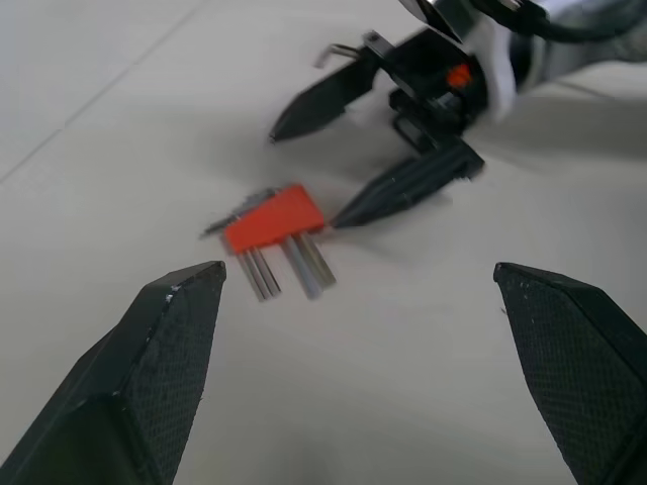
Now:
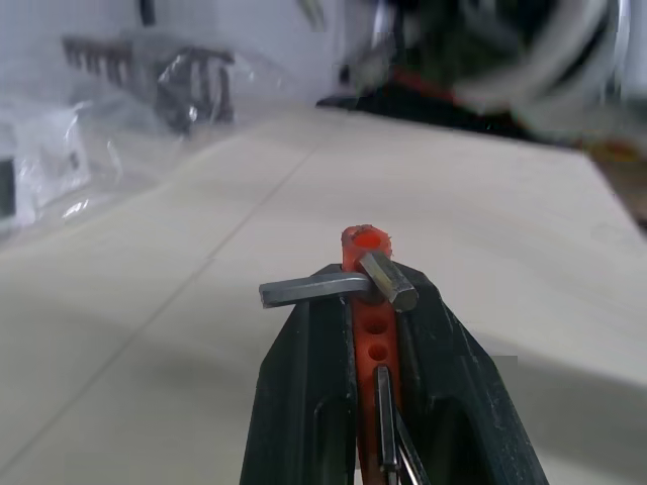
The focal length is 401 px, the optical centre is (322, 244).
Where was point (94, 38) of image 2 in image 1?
out of view
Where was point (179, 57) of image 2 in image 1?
out of view
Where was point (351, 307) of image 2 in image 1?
on the gripper
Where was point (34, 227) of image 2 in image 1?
out of view
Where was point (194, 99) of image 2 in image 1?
out of view
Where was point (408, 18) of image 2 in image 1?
moved
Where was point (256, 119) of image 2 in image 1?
out of view
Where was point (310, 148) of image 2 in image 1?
out of view
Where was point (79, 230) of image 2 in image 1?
out of view
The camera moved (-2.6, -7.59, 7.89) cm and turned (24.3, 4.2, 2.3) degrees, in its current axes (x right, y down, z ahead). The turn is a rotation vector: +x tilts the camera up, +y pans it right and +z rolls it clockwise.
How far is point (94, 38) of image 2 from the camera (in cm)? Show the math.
Same point in image 1: out of view, so can't triangulate
Depth ≈ 51.8 cm
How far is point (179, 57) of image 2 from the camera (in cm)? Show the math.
Same point in image 1: out of view, so can't triangulate
Depth ≈ 49.3 cm
